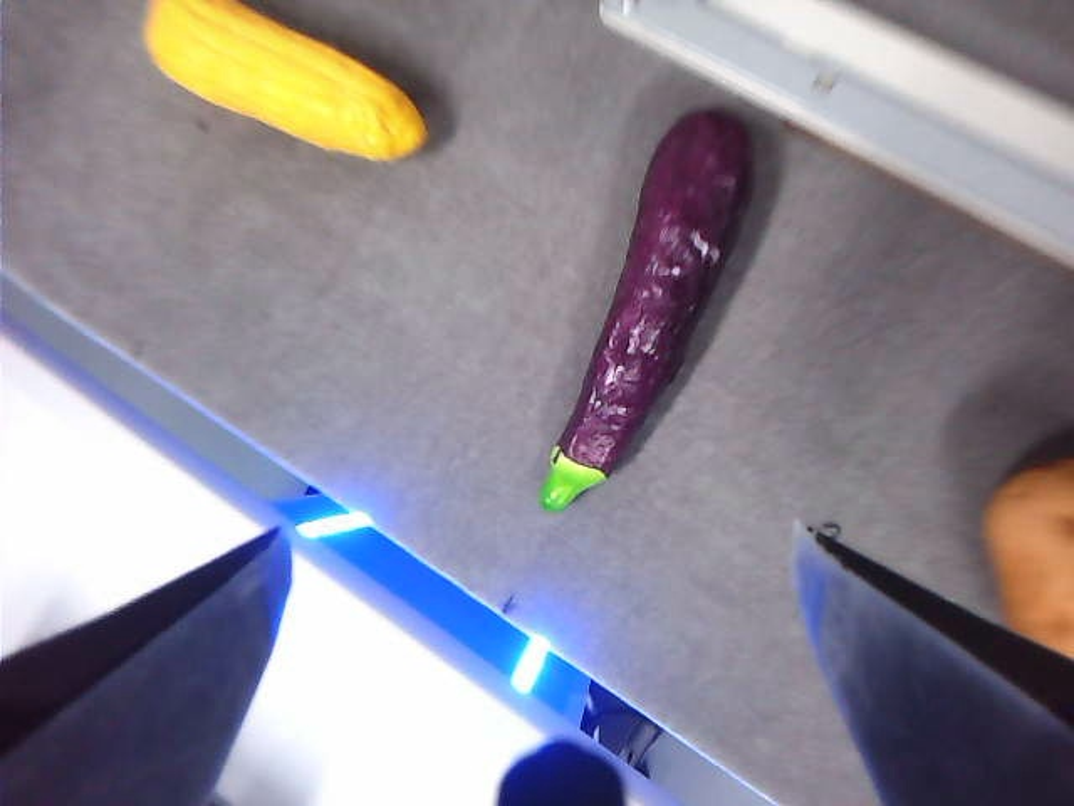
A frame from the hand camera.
How long is the eggplant, as best you can tell?
Answer: Maybe 15.2 cm.
Not the length, the width: how wide is the eggplant?
Answer: Something like 3.4 cm.
depth from camera for the eggplant
Answer: It's 28.3 cm away.
